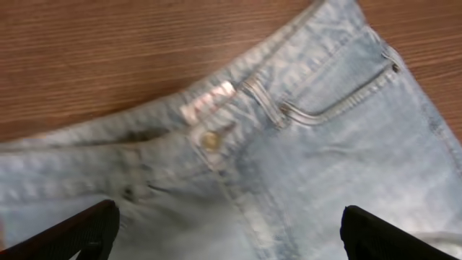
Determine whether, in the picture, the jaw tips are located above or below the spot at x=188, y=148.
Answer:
Below.
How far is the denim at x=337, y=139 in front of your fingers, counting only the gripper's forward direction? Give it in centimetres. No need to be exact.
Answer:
14 centimetres forward.
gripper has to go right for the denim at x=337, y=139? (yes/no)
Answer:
yes
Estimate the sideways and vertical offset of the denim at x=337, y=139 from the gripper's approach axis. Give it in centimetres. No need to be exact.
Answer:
11 centimetres right; 4 centimetres down.
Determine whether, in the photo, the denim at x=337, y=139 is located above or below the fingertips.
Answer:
Above.
